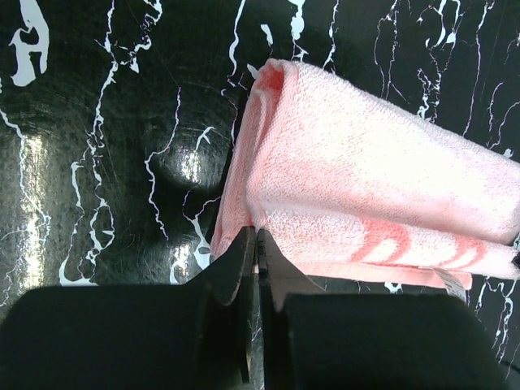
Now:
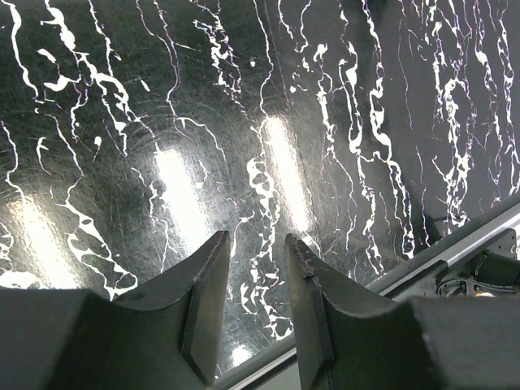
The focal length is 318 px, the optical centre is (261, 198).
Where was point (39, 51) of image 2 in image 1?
[262, 26]
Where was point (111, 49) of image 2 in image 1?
[331, 60]
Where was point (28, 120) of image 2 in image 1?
[208, 99]
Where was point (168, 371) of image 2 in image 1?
on the gripper
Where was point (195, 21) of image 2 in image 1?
[419, 70]
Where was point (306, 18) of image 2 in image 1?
[510, 116]
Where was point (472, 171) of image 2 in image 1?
out of view
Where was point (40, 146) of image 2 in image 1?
[203, 136]
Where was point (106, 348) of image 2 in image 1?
on the gripper
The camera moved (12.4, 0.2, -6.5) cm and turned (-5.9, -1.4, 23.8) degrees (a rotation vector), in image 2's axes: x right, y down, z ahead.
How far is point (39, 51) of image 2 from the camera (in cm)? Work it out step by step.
Match in image 1: (262, 26)
Lens distortion: small
Corrected for the turn = (262, 26) rotated by (5.9, 1.4, -23.8) degrees = (189, -4)
Shift in x = 189 - 39 = 150 px
Pixels from centre = 189 - 261 = -72 px
Depth = (focal length * move right - pixels from centre * move ahead) / shift = (318 * 12.4 - (-72) * (-6.5)) / 150 = (3943.2 - 468) / 150 = 3475.2 / 150 = 23.2 cm
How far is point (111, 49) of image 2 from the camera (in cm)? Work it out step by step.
Match in image 1: (331, 60)
Lens distortion: small
Corrected for the turn = (331, 60) rotated by (5.9, 1.4, -23.8) degrees = (271, 0)
Shift in x = 271 - 111 = 160 px
Pixels from centre = 271 - 261 = 10 px
Depth = (focal length * move right - pixels from centre * move ahead) / shift = (318 * 12.4 - 10 * (-6.5)) / 160 = (3943.2 - (-65)) / 160 = 4008.2 / 160 = 25.1 cm
